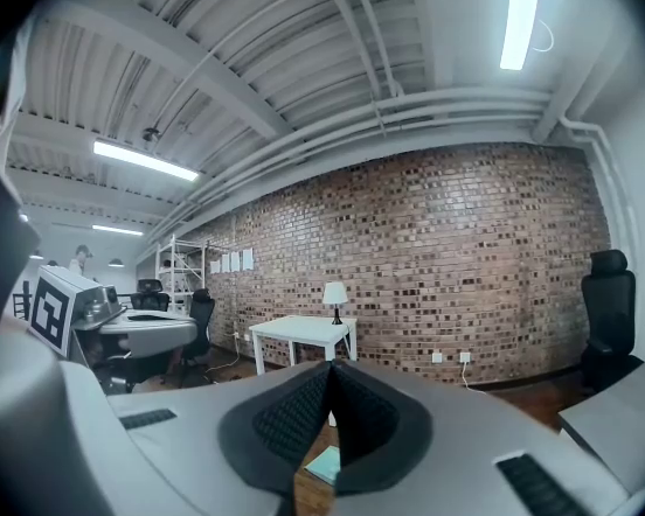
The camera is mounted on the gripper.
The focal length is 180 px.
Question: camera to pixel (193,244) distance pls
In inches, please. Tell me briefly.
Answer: Pixel (193,244) appears at a camera distance of 108.6 inches.

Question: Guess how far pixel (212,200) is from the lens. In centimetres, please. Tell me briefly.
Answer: The z-distance from the camera to pixel (212,200) is 251.3 centimetres.

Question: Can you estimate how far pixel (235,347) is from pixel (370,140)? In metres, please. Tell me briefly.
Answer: Measured in 3D, the distance from pixel (370,140) to pixel (235,347) is 3.252 metres.

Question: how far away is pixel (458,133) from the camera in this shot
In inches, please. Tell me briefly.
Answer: From where the picture was taken, pixel (458,133) is about 48.4 inches away.

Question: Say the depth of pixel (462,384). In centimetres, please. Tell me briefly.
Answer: Pixel (462,384) is at a depth of 103.2 centimetres.

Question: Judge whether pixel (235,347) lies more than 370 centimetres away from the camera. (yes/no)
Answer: No

